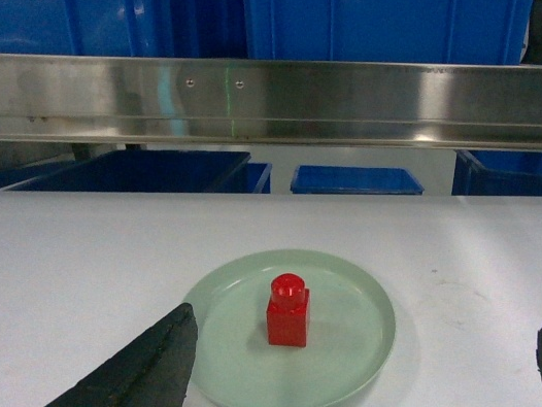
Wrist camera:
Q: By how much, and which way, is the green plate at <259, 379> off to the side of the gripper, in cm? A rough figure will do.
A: That's 6 centimeters to the left.
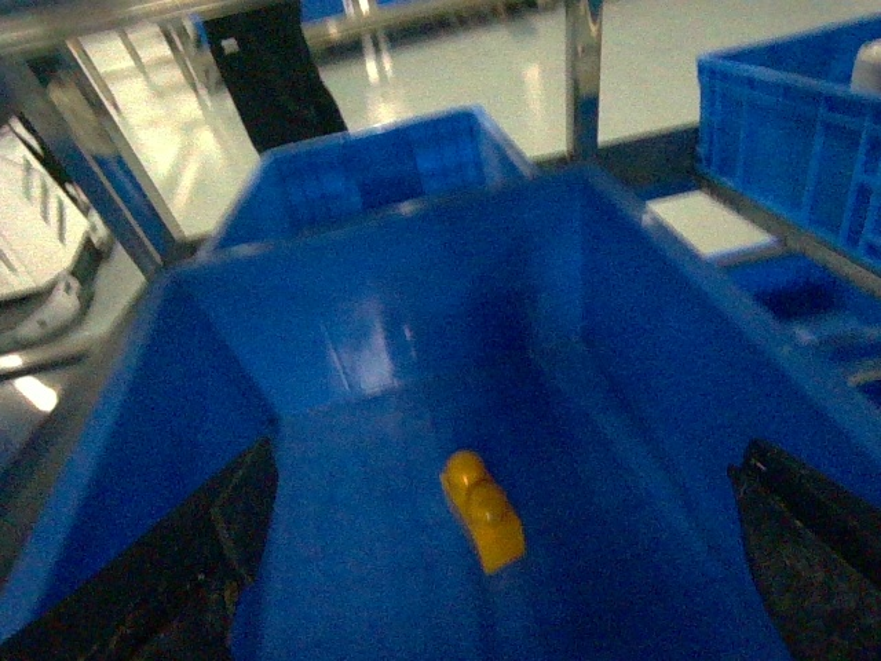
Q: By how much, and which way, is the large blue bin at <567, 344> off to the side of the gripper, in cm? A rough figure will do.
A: That's 10 centimeters to the right.
